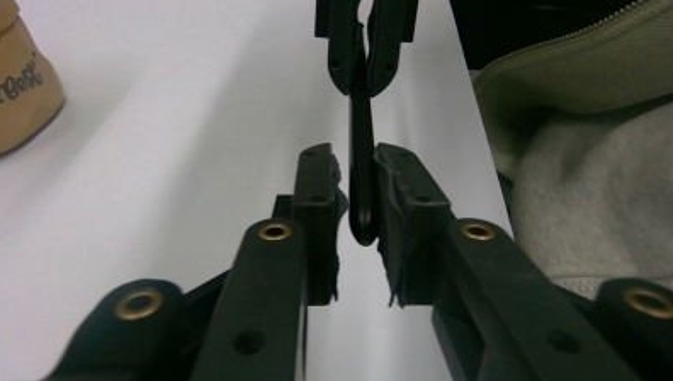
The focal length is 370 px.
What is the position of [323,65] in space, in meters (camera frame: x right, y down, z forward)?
(-0.010, -0.100, 0.294)

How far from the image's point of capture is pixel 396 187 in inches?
3.45

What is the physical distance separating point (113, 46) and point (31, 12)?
11.9 centimetres

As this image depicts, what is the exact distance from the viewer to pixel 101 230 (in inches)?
7.09

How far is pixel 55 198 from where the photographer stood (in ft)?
0.632

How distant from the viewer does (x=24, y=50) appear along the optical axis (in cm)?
20.6

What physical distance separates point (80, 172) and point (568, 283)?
27.4 centimetres

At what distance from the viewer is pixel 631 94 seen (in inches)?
9.44

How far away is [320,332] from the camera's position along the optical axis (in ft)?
0.495

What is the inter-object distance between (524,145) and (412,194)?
27.6 cm

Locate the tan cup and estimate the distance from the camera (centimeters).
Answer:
(0, 80), 19.4 centimeters

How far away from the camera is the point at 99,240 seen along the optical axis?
17.6 centimetres

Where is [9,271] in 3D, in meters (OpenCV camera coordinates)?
(-0.149, 0.037, 0.163)

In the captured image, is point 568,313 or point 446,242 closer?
point 568,313

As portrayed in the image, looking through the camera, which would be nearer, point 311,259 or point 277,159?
point 311,259

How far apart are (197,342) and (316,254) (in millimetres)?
30

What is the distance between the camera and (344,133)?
0.238 meters

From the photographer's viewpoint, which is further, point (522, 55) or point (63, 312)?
point (522, 55)
